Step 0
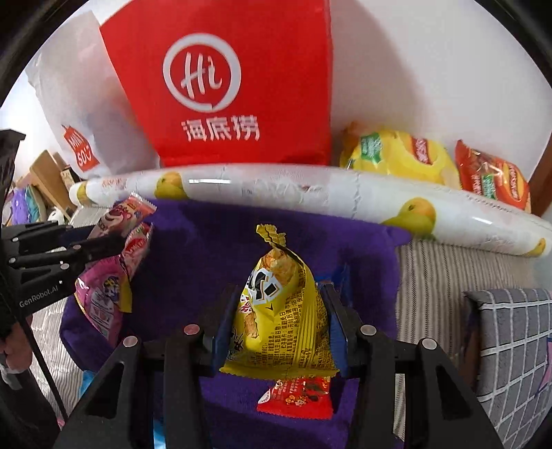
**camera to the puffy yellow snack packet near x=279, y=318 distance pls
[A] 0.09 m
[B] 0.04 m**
[A] 0.09 m

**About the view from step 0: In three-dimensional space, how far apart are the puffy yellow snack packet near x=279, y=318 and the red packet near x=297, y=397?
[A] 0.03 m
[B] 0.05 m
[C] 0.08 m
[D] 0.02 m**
[C] 0.08 m

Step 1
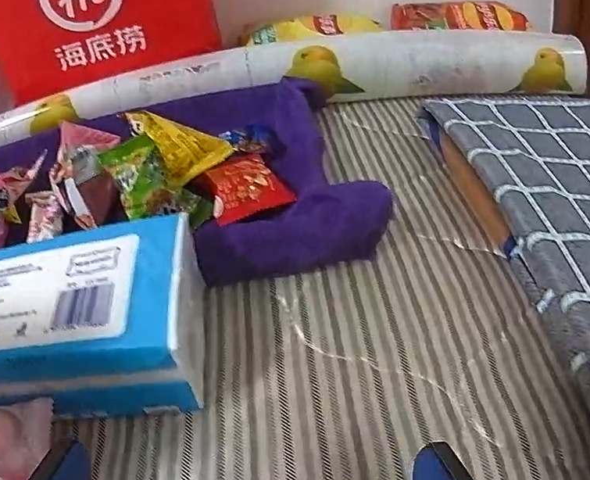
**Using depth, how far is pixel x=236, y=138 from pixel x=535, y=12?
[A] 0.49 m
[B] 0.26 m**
[A] 0.49 m

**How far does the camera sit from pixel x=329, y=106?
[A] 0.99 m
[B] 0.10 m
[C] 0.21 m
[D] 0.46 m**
[D] 0.46 m

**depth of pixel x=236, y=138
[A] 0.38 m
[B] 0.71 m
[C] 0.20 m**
[A] 0.38 m

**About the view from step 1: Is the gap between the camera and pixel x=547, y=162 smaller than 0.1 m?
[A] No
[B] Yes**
[A] No

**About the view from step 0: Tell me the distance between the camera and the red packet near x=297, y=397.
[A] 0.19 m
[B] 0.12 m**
[B] 0.12 m

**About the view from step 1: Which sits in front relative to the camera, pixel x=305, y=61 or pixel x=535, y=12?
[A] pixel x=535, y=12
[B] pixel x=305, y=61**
[B] pixel x=305, y=61

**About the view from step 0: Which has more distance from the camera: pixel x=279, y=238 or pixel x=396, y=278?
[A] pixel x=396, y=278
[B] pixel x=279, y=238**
[A] pixel x=396, y=278

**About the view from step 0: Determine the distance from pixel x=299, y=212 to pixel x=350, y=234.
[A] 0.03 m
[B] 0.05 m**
[B] 0.05 m

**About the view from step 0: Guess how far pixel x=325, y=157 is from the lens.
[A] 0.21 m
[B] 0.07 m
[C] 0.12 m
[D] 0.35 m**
[A] 0.21 m

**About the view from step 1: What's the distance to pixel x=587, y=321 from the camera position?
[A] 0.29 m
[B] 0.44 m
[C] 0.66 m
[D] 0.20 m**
[D] 0.20 m

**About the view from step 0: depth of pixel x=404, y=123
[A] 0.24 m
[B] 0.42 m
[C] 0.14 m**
[A] 0.24 m

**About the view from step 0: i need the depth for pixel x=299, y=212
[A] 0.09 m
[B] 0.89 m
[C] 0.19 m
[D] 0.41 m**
[C] 0.19 m

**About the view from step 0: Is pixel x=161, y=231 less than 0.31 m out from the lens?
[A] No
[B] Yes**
[B] Yes

